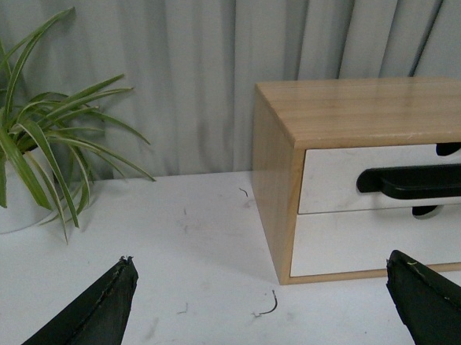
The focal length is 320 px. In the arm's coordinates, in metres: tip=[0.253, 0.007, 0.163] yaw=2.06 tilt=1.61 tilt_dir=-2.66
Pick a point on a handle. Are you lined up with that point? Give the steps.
Handle: pixel (421, 181)
Going straight down, the gripper lands: below the image
Gap right in the image: about 0.198 m
Gap up in the image: about 0.206 m
Image right, in the arm's axes = (cos(yaw), sin(yaw)) = (cos(2.06), sin(2.06)) = (-0.470, 0.883)
Image up, in the arm's axes = (-sin(yaw), cos(yaw)) = (-0.883, -0.470)
Move = gap right * image right + gap up * image up = 0.198 * (-0.470, 0.883) + 0.206 * (-0.883, -0.470) = (-0.275, 0.078) m
Target = tip + move = (0.253, 0.007) + (-0.275, 0.078) = (-0.022, 0.085) m
Distance to move = sqrt((-0.275)^2 + 0.078^2) = 0.286 m
Lined up (within 0.02 m)? 0.286 >= 0.02, so no
